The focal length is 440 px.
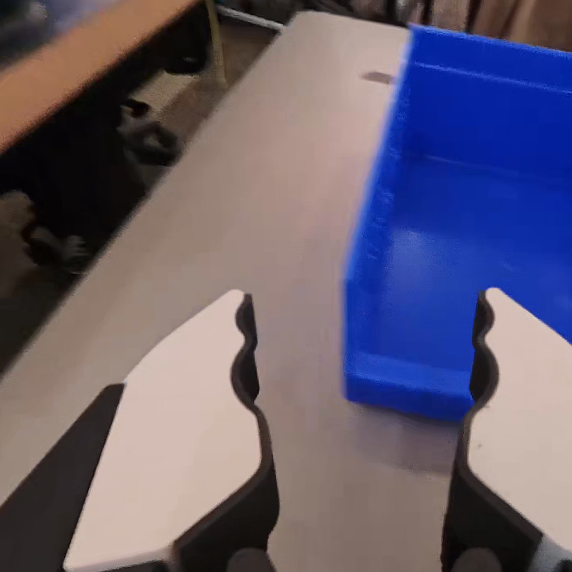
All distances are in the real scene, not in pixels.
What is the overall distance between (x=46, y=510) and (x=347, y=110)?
0.463 metres

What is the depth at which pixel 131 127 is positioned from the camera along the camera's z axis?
1.731m

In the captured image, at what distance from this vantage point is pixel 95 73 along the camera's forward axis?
0.355 meters

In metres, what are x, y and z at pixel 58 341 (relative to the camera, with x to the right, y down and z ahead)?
(-0.126, 0.034, 0.286)

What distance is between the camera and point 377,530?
19.7cm

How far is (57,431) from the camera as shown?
247mm

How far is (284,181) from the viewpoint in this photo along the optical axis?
389 mm

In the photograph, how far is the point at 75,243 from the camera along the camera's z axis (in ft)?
4.238

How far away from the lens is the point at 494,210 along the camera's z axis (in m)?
0.353

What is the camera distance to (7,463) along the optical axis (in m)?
0.237

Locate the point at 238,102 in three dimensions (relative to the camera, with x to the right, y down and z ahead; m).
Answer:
(-0.038, -0.182, 0.479)

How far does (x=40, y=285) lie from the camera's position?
1.331 metres

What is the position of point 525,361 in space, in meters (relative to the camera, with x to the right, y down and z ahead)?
(0.052, 0.016, 0.085)
